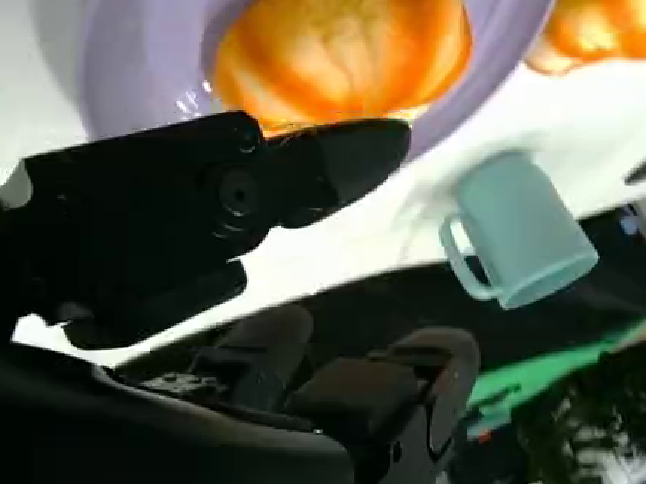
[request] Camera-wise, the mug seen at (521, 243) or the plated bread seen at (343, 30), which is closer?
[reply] The plated bread, by the look of it.
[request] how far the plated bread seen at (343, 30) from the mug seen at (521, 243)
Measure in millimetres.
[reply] Approximately 241 mm.
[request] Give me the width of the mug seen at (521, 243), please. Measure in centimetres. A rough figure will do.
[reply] I'd say 9 cm.
